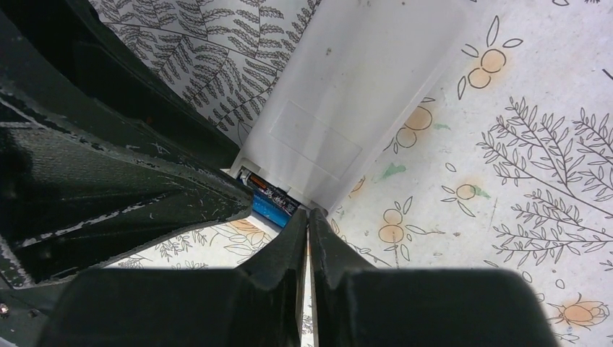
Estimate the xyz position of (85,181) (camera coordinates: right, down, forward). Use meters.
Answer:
(-0.072, 0.002, 0.100)

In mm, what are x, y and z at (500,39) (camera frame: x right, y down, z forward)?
(77, -55, 124)

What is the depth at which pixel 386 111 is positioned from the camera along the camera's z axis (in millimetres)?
126

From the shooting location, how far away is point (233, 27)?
0.143m

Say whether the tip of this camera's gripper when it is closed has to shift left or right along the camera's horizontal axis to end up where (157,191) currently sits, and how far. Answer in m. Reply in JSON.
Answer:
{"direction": "left", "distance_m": 0.054}

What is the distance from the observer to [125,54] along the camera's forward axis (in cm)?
11.5

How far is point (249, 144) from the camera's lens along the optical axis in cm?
14.4

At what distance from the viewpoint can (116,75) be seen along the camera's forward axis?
0.111 metres

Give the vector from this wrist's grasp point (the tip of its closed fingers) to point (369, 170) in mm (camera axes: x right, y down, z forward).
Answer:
(30, -21, 5)

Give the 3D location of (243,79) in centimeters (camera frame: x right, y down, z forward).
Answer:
(-3.2, -4.7, 15.1)

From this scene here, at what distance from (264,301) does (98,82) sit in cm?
10.9

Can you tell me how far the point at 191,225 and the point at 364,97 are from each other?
8.9 centimetres

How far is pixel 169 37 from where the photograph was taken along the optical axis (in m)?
0.150

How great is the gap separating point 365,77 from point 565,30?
0.258 ft

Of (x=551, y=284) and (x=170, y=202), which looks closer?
(x=170, y=202)

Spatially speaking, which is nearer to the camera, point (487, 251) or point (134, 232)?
point (134, 232)

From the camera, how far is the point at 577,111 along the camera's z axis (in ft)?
0.419

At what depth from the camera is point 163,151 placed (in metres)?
0.102

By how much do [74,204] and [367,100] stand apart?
11.1 centimetres

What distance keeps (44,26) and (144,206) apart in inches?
2.52

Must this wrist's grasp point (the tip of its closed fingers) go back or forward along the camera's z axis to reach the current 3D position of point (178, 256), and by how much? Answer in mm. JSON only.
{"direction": "forward", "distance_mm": 50}

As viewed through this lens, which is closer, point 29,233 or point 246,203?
point 29,233

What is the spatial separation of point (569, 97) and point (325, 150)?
10.2cm

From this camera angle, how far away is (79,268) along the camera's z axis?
110 mm

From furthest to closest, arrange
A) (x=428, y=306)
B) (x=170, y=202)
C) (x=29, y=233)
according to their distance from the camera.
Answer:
(x=170, y=202)
(x=29, y=233)
(x=428, y=306)

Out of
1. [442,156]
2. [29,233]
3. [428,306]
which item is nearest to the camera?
[428,306]

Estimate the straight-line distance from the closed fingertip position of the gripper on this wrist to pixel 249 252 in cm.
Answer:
5.8
